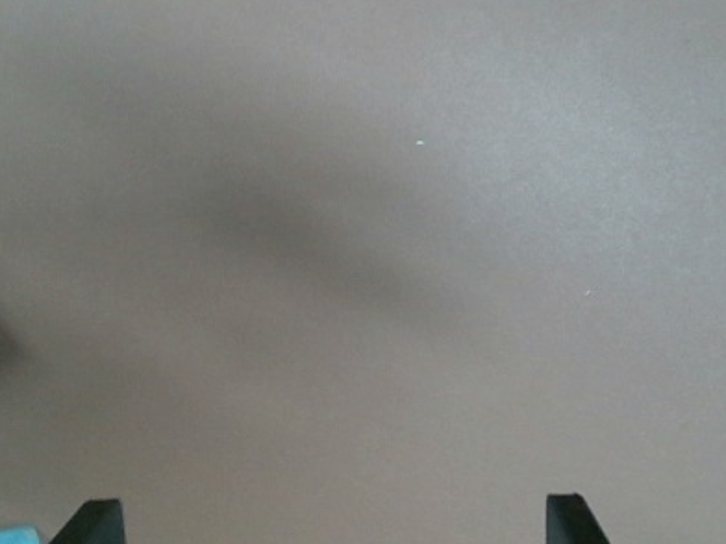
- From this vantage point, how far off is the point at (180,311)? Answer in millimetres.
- 418 millimetres
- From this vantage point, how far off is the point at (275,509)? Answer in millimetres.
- 437 millimetres
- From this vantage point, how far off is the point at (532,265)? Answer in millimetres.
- 394 millimetres
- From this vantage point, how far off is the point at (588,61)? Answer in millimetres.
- 370 millimetres
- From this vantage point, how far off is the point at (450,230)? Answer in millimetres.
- 394 millimetres
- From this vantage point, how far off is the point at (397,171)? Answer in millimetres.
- 391 millimetres
